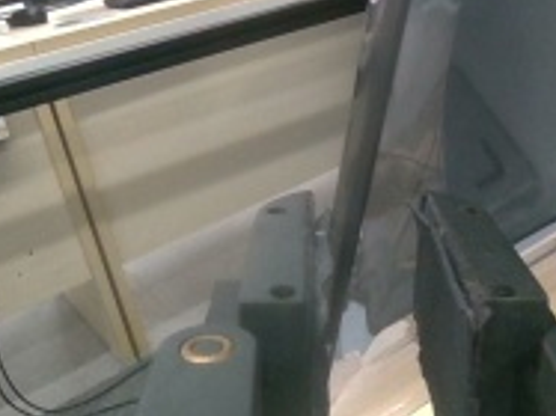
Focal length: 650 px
[request] What's the depth to the point at (191, 289)?
[A] 171 centimetres [B] 292 centimetres
[reply] A
[request] Q: distance between the point at (551, 108) and the point at (191, 289)?
[A] 347 centimetres [B] 161 centimetres [C] 1600 centimetres [D] 745 centimetres
[reply] B
[request] Would the point at (542, 120) be farther from the viewpoint than the point at (453, 257)?
[A] No [B] Yes
[reply] B
[request] Of the point at (551, 108) and the point at (75, 215), which has the smaller depth?
[A] the point at (75, 215) [B] the point at (551, 108)
[reply] B
[request] Along the viewing direction, how far away is the point at (530, 179)?
[A] 15 centimetres [B] 4 centimetres [C] 8 centimetres [D] 29 centimetres
[reply] A
[request] What's the depth of the point at (492, 286) in this frame?
[A] 8 centimetres [B] 13 centimetres [C] 35 centimetres [D] 21 centimetres
[reply] A
[request] What distance is there between the point at (453, 257) and the point at (530, 179)?
[A] 8 centimetres [B] 5 centimetres [C] 3 centimetres
[reply] A
